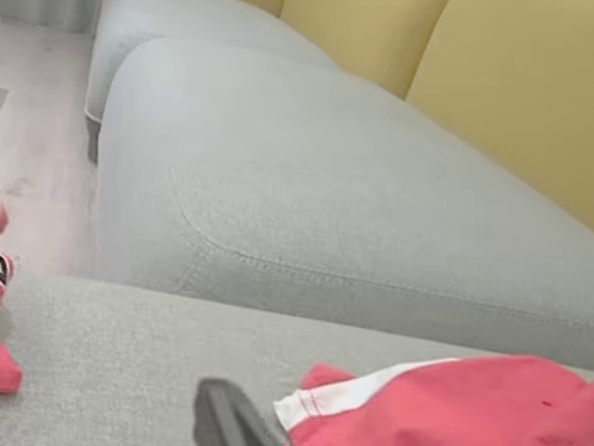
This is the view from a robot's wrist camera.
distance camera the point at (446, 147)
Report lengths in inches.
around 48.3 inches
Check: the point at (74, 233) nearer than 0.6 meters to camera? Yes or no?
no
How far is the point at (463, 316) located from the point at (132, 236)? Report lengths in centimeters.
around 32.9 centimeters
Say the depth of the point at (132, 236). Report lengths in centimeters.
around 80.9 centimeters
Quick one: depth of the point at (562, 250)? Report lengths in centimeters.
around 89.1 centimeters
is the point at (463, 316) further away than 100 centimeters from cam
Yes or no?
no
